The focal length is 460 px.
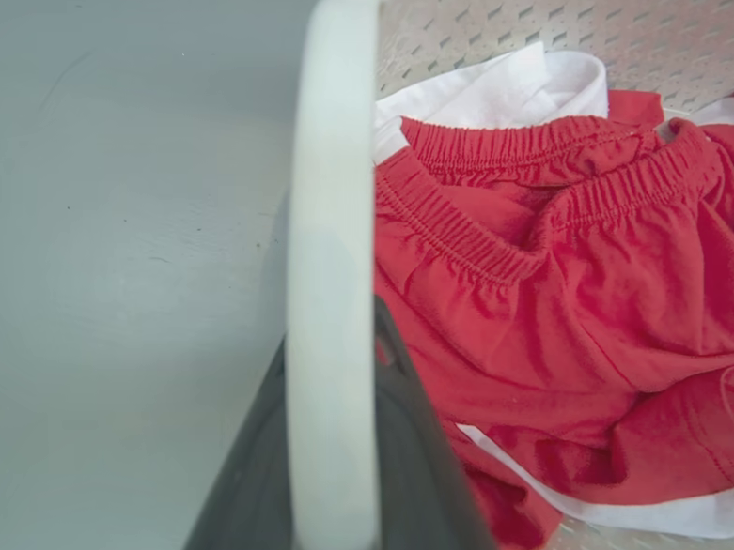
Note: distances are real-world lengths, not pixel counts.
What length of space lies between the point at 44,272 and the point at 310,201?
0.606ft

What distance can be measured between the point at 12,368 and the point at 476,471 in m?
0.207

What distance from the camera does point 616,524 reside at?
0.188 metres

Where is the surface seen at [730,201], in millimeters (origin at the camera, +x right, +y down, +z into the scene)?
(161, -33, 206)

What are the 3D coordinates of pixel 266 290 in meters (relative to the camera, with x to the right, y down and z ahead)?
(-0.048, 0.008, 0.217)

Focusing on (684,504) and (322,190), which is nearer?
(322,190)

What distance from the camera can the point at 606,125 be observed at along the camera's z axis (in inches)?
7.34

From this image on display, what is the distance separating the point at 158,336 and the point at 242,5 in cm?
16.4

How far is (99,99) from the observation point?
0.669ft

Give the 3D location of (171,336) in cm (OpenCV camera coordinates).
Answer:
(-9.0, 2.9, 20.6)

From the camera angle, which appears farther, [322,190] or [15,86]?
[15,86]

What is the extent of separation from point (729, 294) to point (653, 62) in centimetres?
10.3

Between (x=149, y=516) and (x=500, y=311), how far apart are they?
183 mm

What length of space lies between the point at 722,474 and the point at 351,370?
8.40 inches

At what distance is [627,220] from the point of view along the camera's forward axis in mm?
182

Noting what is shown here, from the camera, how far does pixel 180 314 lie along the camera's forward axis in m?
0.207

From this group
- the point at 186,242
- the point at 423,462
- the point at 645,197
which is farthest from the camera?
the point at 186,242

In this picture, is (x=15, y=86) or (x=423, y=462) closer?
(x=423, y=462)

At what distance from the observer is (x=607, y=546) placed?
0.182m

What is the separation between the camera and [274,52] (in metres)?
0.220

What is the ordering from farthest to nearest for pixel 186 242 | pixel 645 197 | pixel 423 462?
1. pixel 186 242
2. pixel 645 197
3. pixel 423 462

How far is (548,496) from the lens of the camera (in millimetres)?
191

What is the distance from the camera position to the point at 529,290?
0.606 feet
